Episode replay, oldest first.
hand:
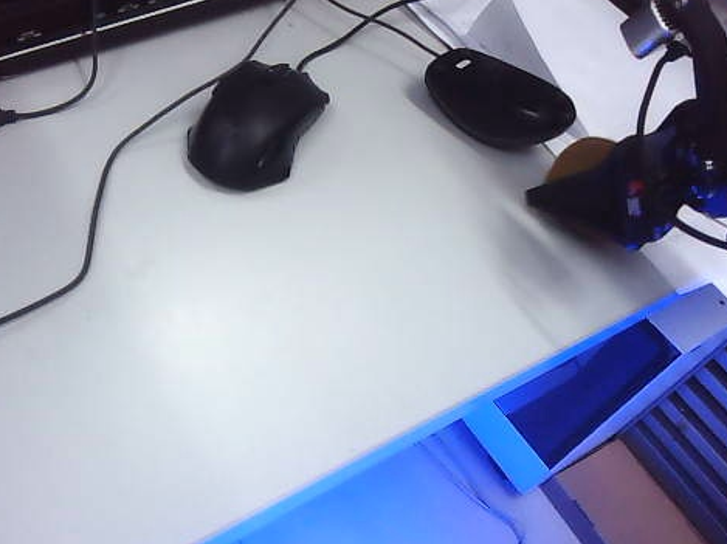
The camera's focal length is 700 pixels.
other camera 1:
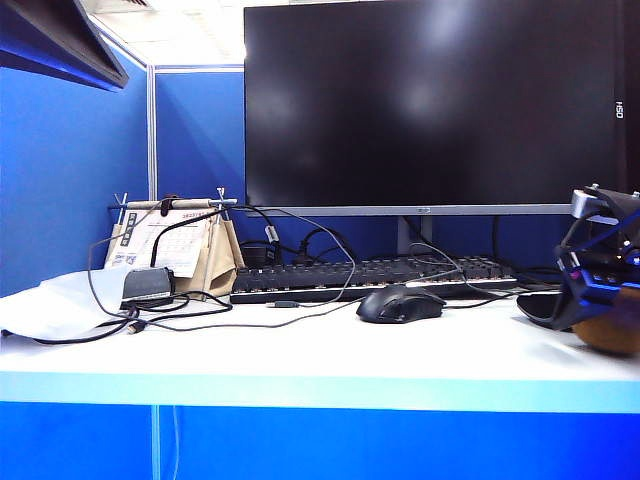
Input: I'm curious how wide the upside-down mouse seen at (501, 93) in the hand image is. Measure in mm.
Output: approx. 59 millimeters
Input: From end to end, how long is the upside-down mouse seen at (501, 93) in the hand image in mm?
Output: approx. 103 millimeters
